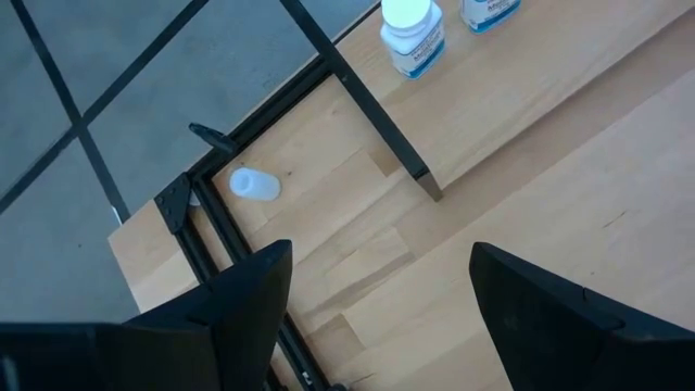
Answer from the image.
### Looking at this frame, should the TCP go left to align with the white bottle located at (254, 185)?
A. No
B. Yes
B

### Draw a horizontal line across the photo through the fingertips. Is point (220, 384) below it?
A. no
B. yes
B

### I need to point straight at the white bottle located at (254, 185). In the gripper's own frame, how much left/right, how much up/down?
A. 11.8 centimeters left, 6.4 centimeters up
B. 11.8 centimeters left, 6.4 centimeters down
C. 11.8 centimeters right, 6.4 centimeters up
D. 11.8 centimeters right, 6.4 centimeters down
B

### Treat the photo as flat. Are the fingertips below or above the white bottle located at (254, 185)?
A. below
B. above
A

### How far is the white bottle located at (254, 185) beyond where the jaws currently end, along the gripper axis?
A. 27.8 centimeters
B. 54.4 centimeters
A

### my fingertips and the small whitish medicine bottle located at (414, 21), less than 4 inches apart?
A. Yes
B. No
B

